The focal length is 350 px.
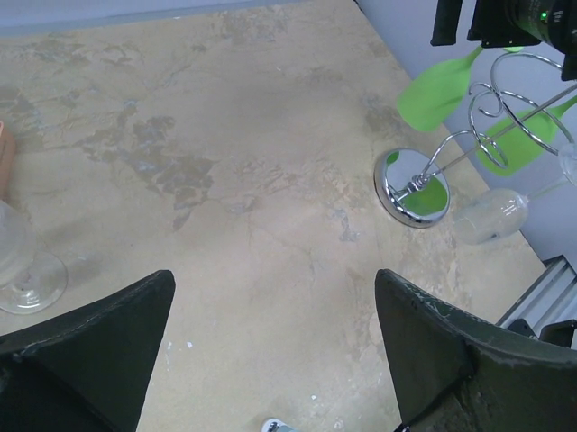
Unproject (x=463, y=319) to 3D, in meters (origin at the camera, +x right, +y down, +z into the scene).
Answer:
(0.044, 0.026, 0.090)

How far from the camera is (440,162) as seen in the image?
2.193ft

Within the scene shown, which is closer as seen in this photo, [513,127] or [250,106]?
[513,127]

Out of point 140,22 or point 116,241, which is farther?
point 140,22

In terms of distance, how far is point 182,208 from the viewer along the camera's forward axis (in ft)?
1.504

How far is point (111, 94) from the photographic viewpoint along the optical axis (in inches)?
18.96

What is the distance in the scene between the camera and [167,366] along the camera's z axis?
386 mm

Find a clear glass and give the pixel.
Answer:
(27, 270)

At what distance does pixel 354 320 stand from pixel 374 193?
213 millimetres

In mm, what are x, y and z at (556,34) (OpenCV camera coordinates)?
(164, -115, 216)

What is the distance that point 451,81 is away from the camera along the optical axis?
0.494m

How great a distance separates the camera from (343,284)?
50.0 centimetres

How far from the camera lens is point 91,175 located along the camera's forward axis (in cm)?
43.2

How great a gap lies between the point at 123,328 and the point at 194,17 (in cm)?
62.3

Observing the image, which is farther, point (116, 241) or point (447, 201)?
point (447, 201)

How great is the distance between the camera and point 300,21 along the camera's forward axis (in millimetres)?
679

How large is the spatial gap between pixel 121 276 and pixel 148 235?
5.8cm

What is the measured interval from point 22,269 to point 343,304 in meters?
0.366
